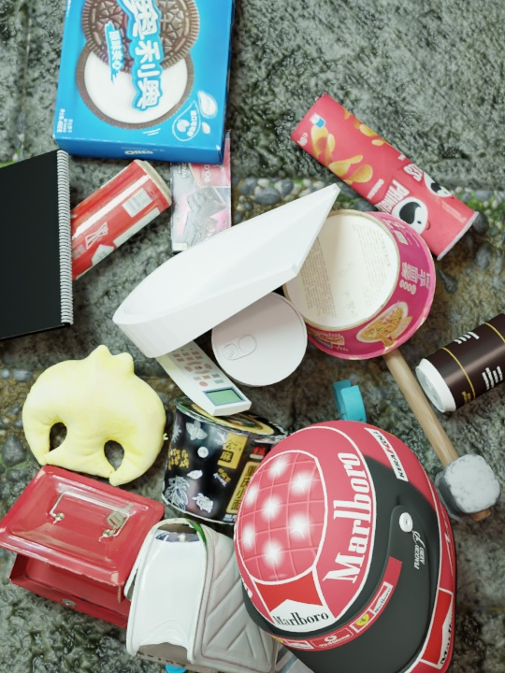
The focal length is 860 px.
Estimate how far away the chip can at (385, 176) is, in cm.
102.0
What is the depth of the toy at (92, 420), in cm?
99.5
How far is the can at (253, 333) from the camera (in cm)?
96.5
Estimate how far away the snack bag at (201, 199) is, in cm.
103.9
